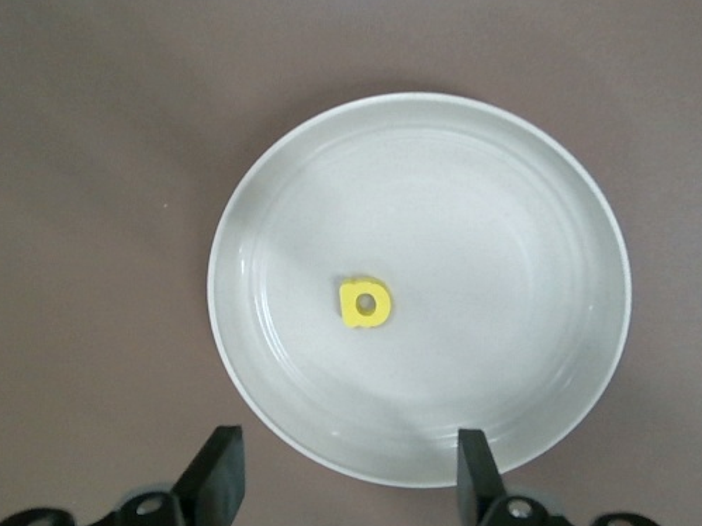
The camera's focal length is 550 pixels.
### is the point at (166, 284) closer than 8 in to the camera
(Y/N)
N.

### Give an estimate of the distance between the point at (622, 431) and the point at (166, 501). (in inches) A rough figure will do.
Around 10 in.

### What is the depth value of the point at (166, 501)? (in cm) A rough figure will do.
Its depth is about 12 cm.

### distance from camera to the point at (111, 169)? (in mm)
286 mm.

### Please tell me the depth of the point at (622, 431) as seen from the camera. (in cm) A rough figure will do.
That's 29 cm.

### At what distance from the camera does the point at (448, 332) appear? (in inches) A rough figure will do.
11 in, roughly.

